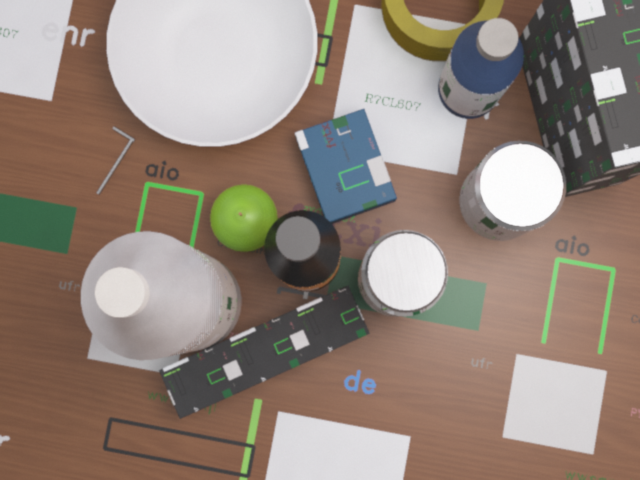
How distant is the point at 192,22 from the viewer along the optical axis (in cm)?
92.4

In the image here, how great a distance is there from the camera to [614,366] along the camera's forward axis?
896 millimetres

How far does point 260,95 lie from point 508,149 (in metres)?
0.243

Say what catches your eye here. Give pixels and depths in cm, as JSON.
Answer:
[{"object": "jar", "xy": [403, 274], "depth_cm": 76.4}, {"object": "bowl", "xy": [211, 64], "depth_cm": 92.0}]

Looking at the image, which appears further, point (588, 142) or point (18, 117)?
point (18, 117)

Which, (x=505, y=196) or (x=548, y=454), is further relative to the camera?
(x=548, y=454)

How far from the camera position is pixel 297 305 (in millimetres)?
905

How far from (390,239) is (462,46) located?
0.168 meters

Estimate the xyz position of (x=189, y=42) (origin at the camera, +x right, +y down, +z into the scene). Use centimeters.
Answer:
(-12.2, -18.4, 92.2)

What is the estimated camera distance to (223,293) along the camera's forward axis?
76.1cm

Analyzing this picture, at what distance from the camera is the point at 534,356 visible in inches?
35.34

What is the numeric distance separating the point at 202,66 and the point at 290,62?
84 millimetres

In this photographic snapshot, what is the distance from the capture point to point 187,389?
864 mm

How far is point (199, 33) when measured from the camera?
92.3cm

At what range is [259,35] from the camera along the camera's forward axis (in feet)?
3.023

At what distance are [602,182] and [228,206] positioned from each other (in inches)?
12.60

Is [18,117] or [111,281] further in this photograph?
[18,117]

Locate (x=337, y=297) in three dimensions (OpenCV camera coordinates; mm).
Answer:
(15, 51, 869)
